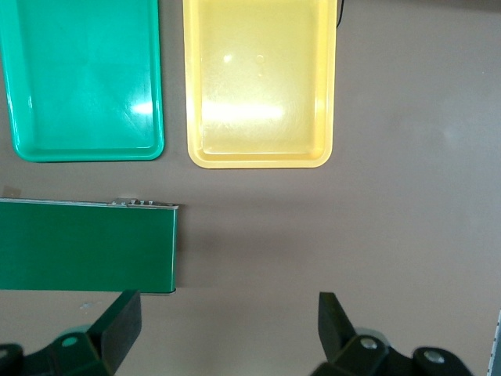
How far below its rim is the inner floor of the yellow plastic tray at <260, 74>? 22 mm
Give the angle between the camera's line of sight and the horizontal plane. 80 deg
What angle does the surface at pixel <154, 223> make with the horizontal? 2 deg
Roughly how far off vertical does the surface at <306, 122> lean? 89 deg
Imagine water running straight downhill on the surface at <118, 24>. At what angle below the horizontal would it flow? 0 deg
